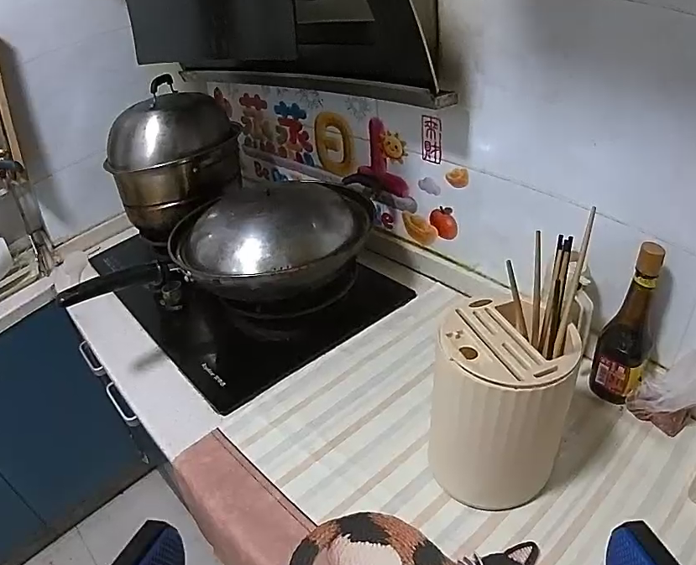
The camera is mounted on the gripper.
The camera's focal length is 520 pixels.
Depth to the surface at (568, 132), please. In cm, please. 64.2
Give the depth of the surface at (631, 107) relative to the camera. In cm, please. 55.5
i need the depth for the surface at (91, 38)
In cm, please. 108.4
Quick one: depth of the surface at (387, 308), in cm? 89.3
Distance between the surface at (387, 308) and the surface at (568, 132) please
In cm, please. 42.5
